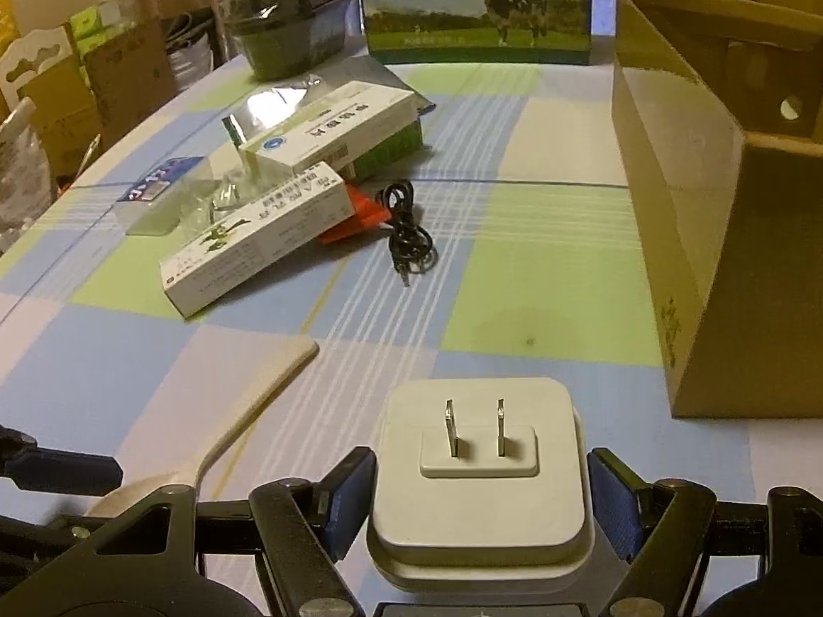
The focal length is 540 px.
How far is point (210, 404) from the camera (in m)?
0.240
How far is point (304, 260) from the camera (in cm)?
32.2
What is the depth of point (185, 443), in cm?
22.4
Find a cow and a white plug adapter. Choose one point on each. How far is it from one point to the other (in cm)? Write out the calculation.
Cow: at (500, 1), depth ~ 52.2 cm
White plug adapter: at (476, 508), depth ~ 11.4 cm
Offset across the image ~ 41.4 cm
Depth offset = 52.2 - 11.4 = 40.8 cm
Distance = sqrt(offset across the image**2 + depth offset**2) = sqrt(41.4**2 + 40.8**2) = 58.1 cm
